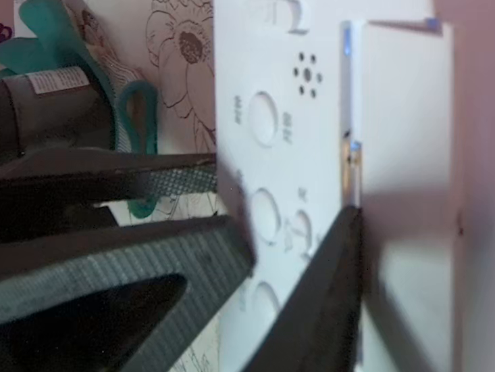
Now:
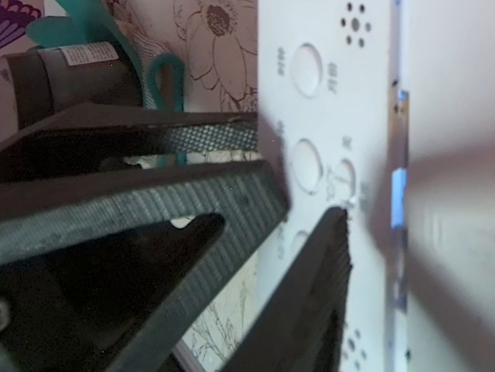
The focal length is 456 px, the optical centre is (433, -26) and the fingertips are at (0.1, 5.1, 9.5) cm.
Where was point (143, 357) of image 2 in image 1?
out of view
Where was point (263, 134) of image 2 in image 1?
[223, 182]
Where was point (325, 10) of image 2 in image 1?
[278, 59]
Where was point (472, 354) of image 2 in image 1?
out of view
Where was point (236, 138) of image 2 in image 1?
[204, 181]
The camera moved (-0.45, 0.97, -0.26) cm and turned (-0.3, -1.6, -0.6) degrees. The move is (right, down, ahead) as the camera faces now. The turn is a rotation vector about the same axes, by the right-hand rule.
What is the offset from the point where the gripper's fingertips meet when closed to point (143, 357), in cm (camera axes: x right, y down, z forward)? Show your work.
Same point in image 1: out of view, so can't triangulate
Depth by eye ≈ 10.8 cm
Right of the camera ≈ -6.9 cm
Down from the camera ≈ 8.5 cm
Offset = (right, down, depth) - fingertips = (-6.9, 8.5, 10.8) - (0.1, 5.1, 9.5) = (-7.0, 3.4, 1.3) cm
Between the fingers? no
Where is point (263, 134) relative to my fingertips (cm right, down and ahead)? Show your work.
Same point in image 1: (223, 182)
Lens distortion: small
Corrected for the turn = (223, 182) rotated by (0.3, 1.6, 0.6) degrees = (237, 174)
Parallax in y = 174 - 134 = 40 px
Pixels from centre = 174 - (-26) = 200 px
Depth = (focal length · move down - pixels from centre · move ahead) / parallax = (456 · 0.97 - 200 · (-0.26)) / 40 = (442.32 - (-52)) / 40 = 494.32 / 40 = 12.4 cm
Right of the camera ≈ -4.6 cm
Down from the camera ≈ 4.0 cm
Offset = (right, down, depth) - fingertips = (-4.6, 4.0, 12.4) - (0.1, 5.1, 9.5) = (-4.7, -1.1, 2.9) cm
Between the fingers? no
